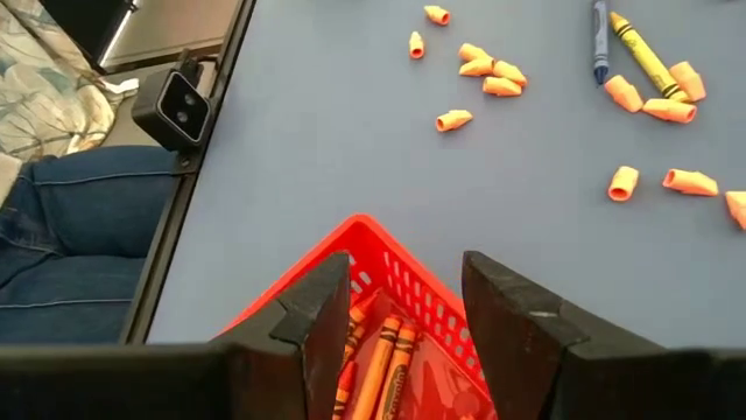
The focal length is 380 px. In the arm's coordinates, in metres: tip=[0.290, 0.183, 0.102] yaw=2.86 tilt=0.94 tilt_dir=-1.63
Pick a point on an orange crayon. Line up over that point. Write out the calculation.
Orange crayon: pixel (392, 322)
Spot straight below the gripper: (442, 331)
Error right in the image ≈ -0.028 m
Error up in the image ≈ 0.011 m
Image right, in the arm's axes = (cos(yaw), sin(yaw)) = (cos(2.86), sin(2.86)) = (-0.961, 0.278)
Image up, in the arm's axes = (-sin(yaw), cos(yaw)) = (-0.278, -0.961)
Move = error right × image right + error up × image up = -0.028 × (-0.961, 0.278) + 0.011 × (-0.278, -0.961) = (0.024, -0.018) m
New position = tip + move = (0.290, 0.183) + (0.024, -0.018) = (0.314, 0.165) m
Length of the move = √(0.024² + (-0.018)²) = 0.030 m
Lined up before the move (within 0.02 m)? 0.030 ≥ 0.02, so no
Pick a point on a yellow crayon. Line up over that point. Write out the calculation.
Yellow crayon: pixel (656, 70)
Spot straight below the gripper: (442, 331)
Error right in the image ≈ 0.146 m
Error up in the image ≈ 0.157 m
Image right, in the arm's axes = (cos(yaw), sin(yaw)) = (cos(2.86), sin(2.86)) = (-0.961, 0.278)
Image up, in the arm's axes = (-sin(yaw), cos(yaw)) = (-0.278, -0.961)
Move = error right × image right + error up × image up = 0.146 × (-0.961, 0.278) + 0.157 × (-0.278, -0.961) = (-0.184, -0.110) m
New position = tip + move = (0.290, 0.183) + (-0.184, -0.110) = (0.106, 0.073) m
Length of the move = √((-0.184)² + (-0.110)²) = 0.214 m
Lined up before the move (within 0.02 m)? 0.214 ≥ 0.02, so no
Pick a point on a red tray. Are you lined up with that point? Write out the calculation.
Red tray: pixel (447, 386)
Spot straight below the gripper: (442, 331)
Error right in the image ≈ -0.004 m
Error up in the image ≈ -0.019 m
Image right, in the arm's axes = (cos(yaw), sin(yaw)) = (cos(2.86), sin(2.86)) = (-0.961, 0.278)
Image up, in the arm's axes = (-sin(yaw), cos(yaw)) = (-0.278, -0.961)
Move = error right × image right + error up × image up = -0.004 × (-0.961, 0.278) + (-0.019) × (-0.278, -0.961) = (0.009, 0.017) m
New position = tip + move = (0.290, 0.183) + (0.009, 0.017) = (0.299, 0.200) m
Length of the move = √(0.009² + 0.017²) = 0.019 m
Lined up (within 0.02 m)? 0.019 < 0.02, so yes
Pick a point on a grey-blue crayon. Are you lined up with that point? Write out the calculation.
Grey-blue crayon: pixel (602, 56)
Spot straight below the gripper: (442, 331)
Error right in the image ≈ 0.121 m
Error up in the image ≈ 0.178 m
Image right, in the arm's axes = (cos(yaw), sin(yaw)) = (cos(2.86), sin(2.86)) = (-0.961, 0.278)
Image up, in the arm's axes = (-sin(yaw), cos(yaw)) = (-0.278, -0.961)
Move = error right × image right + error up × image up = 0.121 × (-0.961, 0.278) + 0.178 × (-0.278, -0.961) = (-0.166, -0.137) m
New position = tip + move = (0.290, 0.183) + (-0.166, -0.137) = (0.124, 0.046) m
Length of the move = √((-0.166)² + (-0.137)²) = 0.215 m
Lined up (within 0.02 m)? 0.215 ≥ 0.02, so no
